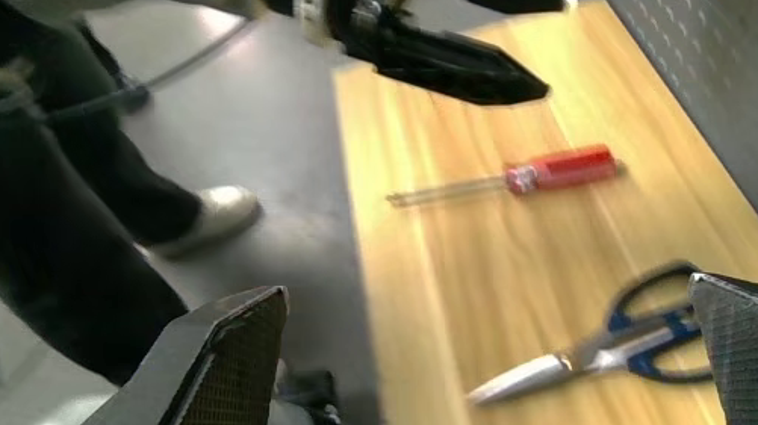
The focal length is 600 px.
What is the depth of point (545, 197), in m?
0.47
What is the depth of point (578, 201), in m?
0.46
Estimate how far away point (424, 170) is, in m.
0.51
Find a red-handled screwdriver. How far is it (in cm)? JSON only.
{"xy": [577, 167], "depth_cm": 47.2}
